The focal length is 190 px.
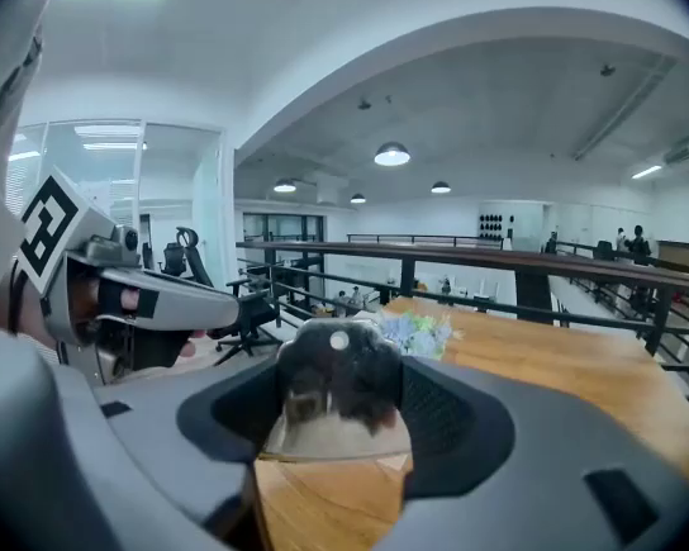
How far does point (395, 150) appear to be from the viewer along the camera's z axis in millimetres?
2231

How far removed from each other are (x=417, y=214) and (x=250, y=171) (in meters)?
5.510

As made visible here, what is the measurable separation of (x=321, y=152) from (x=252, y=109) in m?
3.365

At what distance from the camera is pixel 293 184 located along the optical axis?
13.367 ft

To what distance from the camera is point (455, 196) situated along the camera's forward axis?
17.893 feet

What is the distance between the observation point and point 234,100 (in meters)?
1.571

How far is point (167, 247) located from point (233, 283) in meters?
3.139

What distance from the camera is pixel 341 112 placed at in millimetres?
2786

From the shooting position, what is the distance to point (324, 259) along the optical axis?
8.038m

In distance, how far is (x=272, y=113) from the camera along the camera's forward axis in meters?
1.292

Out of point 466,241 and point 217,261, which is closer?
point 217,261

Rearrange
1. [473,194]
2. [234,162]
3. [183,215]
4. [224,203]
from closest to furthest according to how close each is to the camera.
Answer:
[224,203]
[234,162]
[183,215]
[473,194]

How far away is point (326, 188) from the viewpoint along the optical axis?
4.892 metres

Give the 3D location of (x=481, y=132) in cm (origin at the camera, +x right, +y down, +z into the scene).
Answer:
(314.8, -318.4, 310.0)

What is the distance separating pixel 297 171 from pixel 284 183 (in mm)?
1454

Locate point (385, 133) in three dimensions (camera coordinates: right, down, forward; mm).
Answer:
(940, -3168, 3589)

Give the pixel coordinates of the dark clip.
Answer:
(335, 380)

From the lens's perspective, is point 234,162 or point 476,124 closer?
point 234,162
